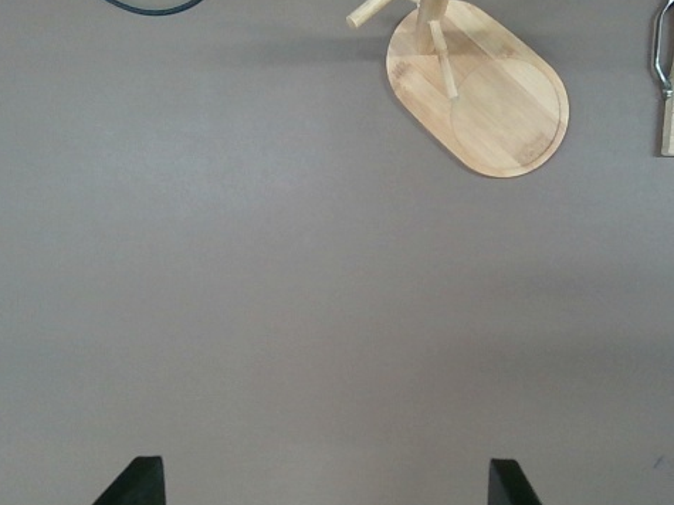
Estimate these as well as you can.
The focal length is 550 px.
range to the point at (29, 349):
26.8 in
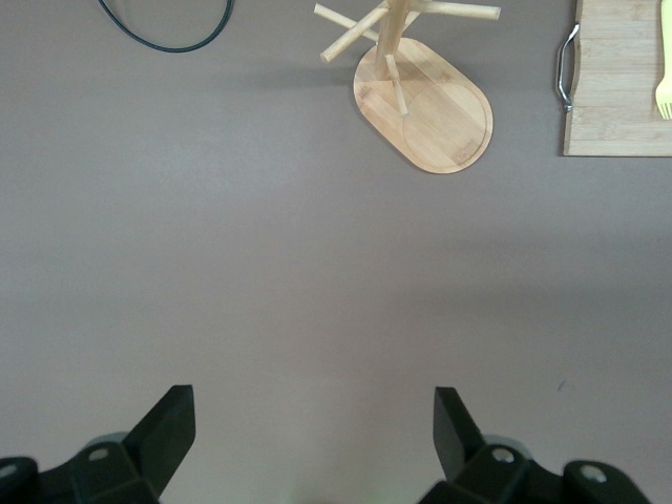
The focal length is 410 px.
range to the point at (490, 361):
25.3 in
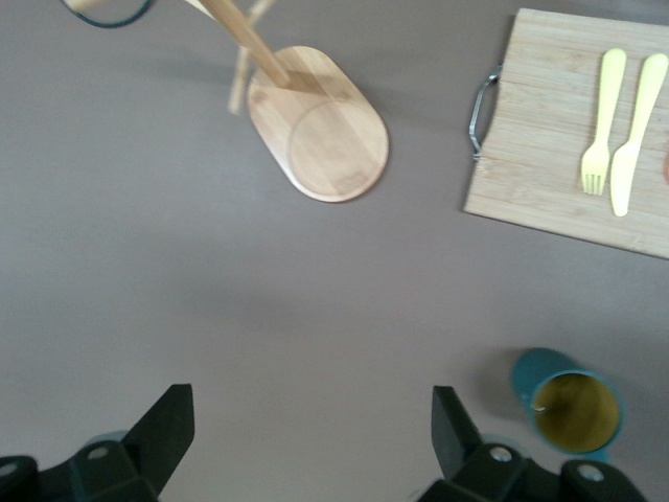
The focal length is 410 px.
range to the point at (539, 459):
18.8 in
